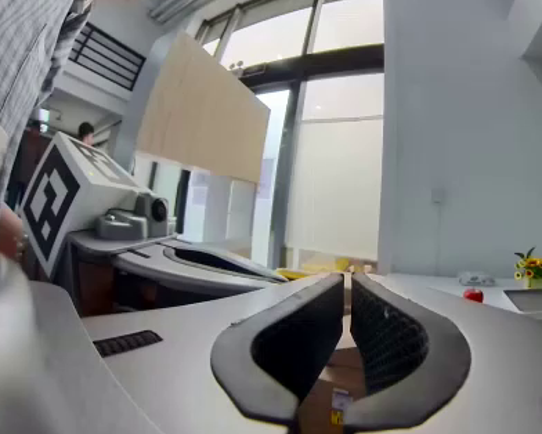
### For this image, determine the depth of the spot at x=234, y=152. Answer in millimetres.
~1415 millimetres.

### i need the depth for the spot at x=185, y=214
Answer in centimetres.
~289.4 centimetres.

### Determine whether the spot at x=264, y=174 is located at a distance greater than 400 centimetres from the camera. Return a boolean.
False

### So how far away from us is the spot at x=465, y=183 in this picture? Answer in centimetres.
~89.0 centimetres.

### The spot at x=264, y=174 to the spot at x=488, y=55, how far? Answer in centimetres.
~224.9 centimetres.

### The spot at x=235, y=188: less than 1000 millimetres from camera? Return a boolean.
False

